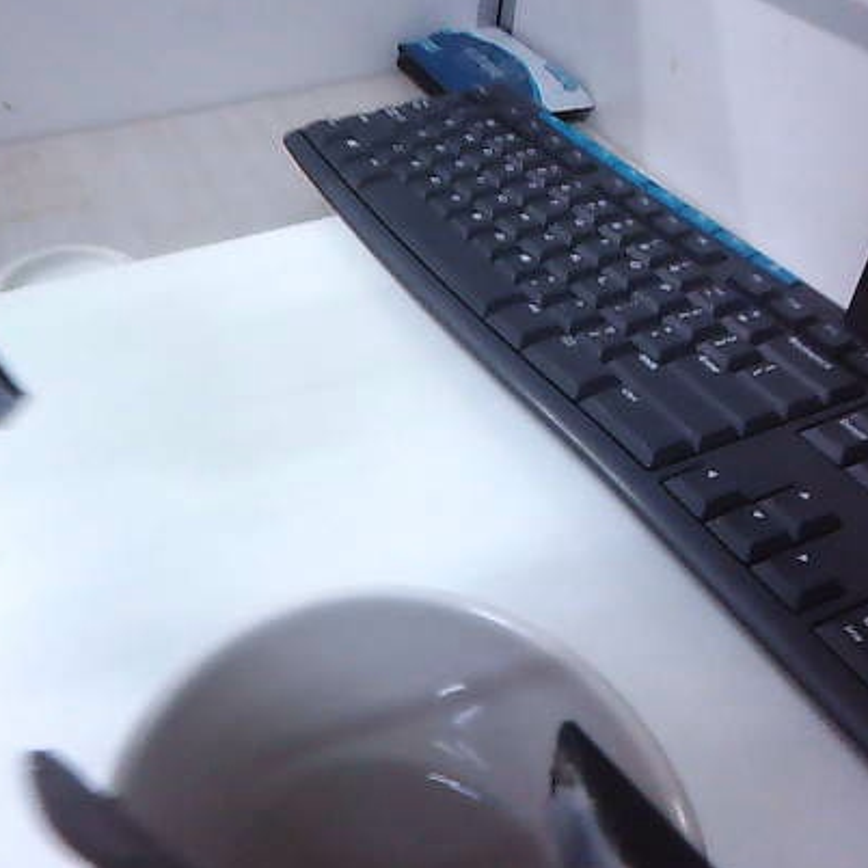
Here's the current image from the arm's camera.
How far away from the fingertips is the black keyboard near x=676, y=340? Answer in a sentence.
The straight-line distance between the gripper tips and the black keyboard near x=676, y=340 is 322 mm.
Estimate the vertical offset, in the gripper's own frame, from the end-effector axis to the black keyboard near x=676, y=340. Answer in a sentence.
For the arm to point straight at the black keyboard near x=676, y=340, its up/down shift in gripper coordinates is 109 mm down.
